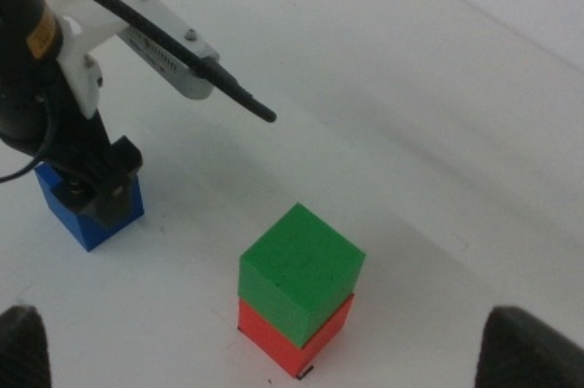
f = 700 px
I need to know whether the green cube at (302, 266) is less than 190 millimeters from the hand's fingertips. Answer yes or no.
no
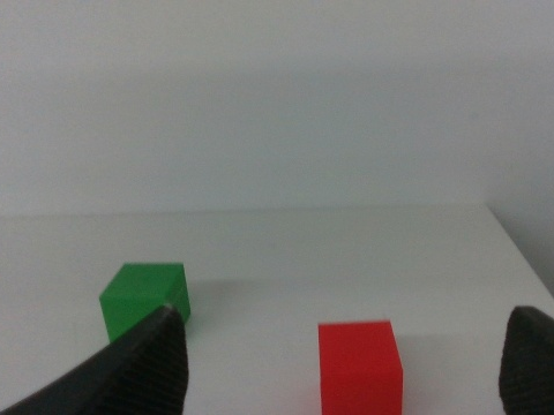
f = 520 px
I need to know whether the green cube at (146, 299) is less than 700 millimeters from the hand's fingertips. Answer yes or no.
yes
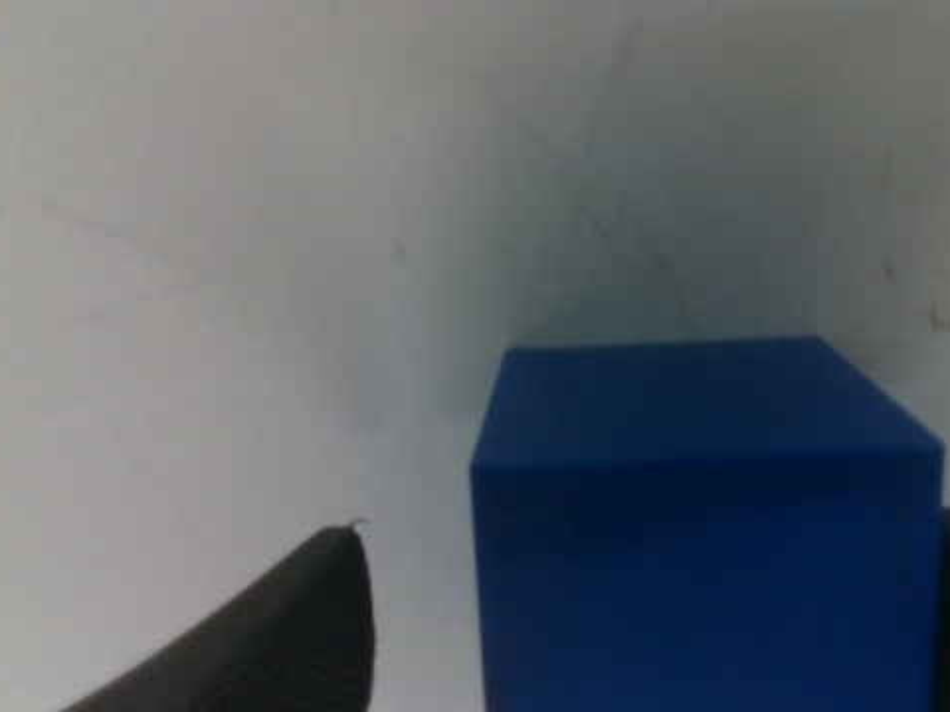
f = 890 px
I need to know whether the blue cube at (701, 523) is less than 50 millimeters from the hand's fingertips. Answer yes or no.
yes
